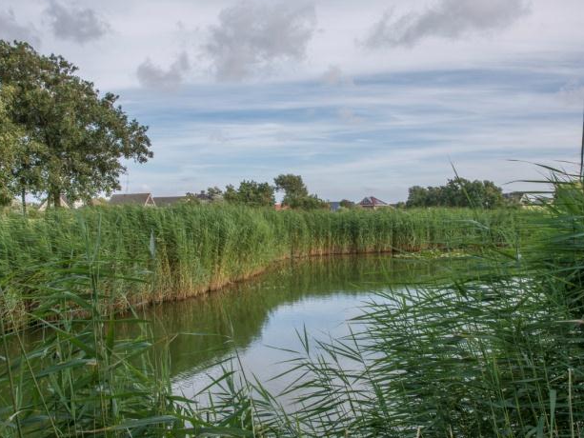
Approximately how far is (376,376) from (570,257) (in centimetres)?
122

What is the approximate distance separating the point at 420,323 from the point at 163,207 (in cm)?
917

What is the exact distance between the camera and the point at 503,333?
8.76 feet

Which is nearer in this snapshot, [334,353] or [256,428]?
[256,428]

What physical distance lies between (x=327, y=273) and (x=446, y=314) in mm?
10969

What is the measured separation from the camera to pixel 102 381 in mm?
1846

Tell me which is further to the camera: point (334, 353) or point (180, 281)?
point (180, 281)

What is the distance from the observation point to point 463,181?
286 centimetres

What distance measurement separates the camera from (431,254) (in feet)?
11.1

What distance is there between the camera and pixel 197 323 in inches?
327

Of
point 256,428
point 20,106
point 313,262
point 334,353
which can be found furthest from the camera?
point 20,106

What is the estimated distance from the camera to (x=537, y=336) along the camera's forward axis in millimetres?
2572

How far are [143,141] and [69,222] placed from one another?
60.9 ft

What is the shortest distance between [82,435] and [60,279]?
21.4 inches

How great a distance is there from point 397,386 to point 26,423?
1992mm

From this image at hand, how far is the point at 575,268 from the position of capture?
260cm

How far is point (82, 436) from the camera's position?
1991mm

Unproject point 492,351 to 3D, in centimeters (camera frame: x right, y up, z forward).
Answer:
(92, -61, 274)

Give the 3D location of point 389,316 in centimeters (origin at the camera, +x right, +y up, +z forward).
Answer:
(52, -52, 317)

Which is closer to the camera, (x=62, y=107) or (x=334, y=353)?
(x=334, y=353)

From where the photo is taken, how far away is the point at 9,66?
72.7ft

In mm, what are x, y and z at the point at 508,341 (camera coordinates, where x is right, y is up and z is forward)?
(986, -559, 2706)

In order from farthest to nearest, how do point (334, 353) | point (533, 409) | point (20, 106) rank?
point (20, 106)
point (334, 353)
point (533, 409)
